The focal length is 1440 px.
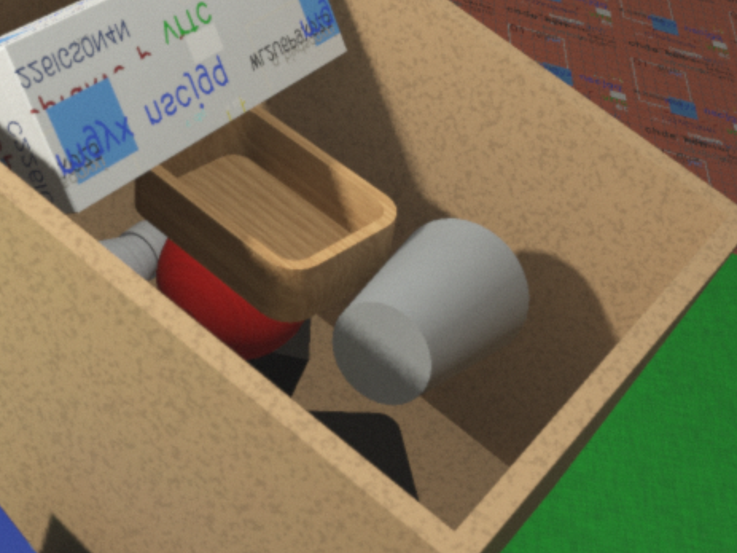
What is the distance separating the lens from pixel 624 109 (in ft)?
7.409

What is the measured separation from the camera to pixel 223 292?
2.246ft

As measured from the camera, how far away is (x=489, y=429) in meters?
0.792

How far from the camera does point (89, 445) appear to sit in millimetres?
560

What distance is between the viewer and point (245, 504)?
0.520m

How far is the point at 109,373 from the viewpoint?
20.82 inches

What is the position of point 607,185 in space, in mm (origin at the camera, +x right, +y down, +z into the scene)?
(110, -42, 673)

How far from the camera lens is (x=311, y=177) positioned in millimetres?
699

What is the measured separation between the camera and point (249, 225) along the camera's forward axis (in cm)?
69.0

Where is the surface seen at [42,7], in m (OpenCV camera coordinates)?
(-0.177, -0.146, 0.778)

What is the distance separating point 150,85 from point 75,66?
0.040m

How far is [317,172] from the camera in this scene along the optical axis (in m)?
0.694

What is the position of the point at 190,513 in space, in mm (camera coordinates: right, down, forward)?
(-68, 90, 543)
